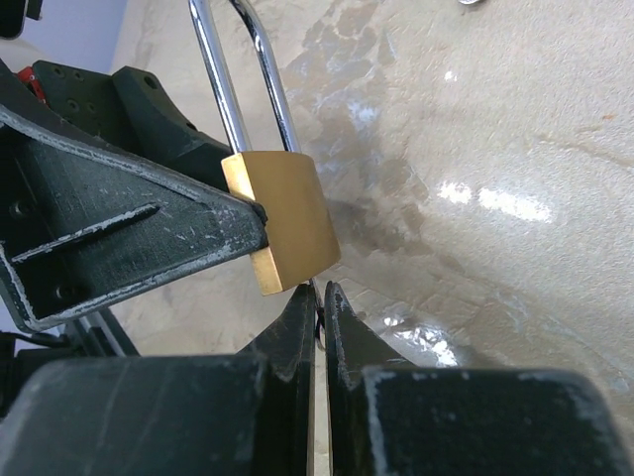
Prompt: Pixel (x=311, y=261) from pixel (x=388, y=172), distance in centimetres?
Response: 7.9 centimetres.

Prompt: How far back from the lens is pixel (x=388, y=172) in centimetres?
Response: 19.4 centimetres.

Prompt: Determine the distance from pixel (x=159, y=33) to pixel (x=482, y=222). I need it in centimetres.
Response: 47.8 centimetres.

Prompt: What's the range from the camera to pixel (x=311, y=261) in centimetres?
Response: 13.7 centimetres.

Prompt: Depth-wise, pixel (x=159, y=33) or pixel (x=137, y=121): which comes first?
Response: Pixel (x=137, y=121).

